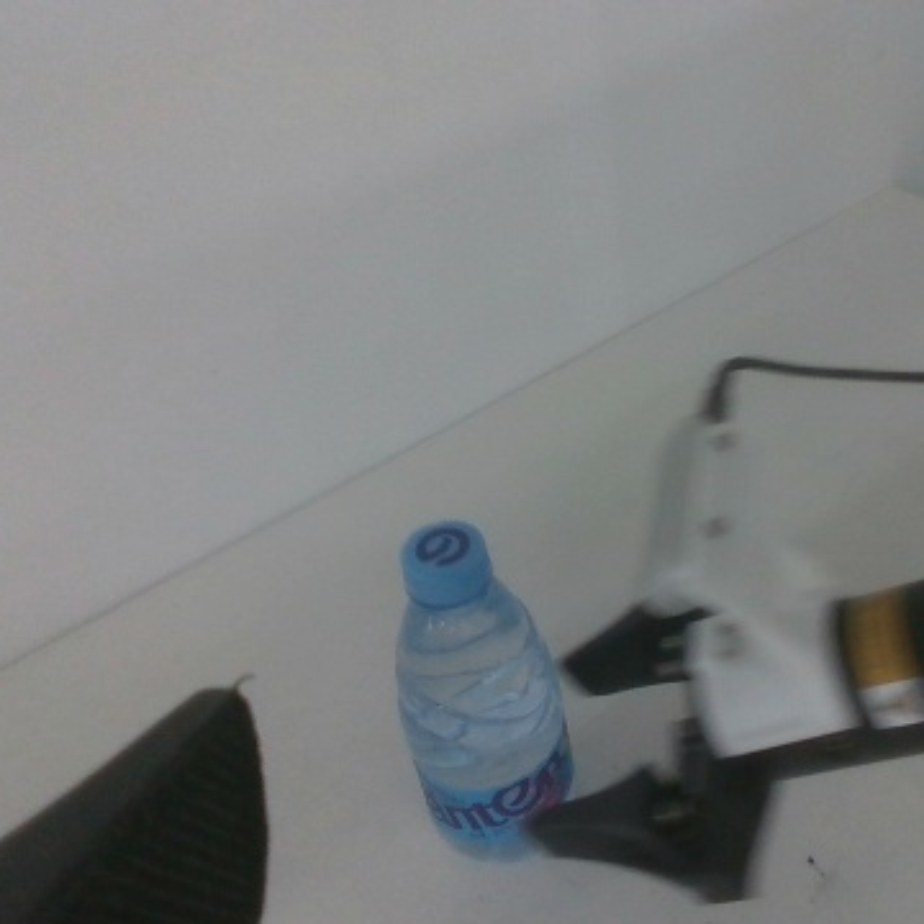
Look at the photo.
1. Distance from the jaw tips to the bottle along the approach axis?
roughly 27.7 cm
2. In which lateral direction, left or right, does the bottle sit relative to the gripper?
left
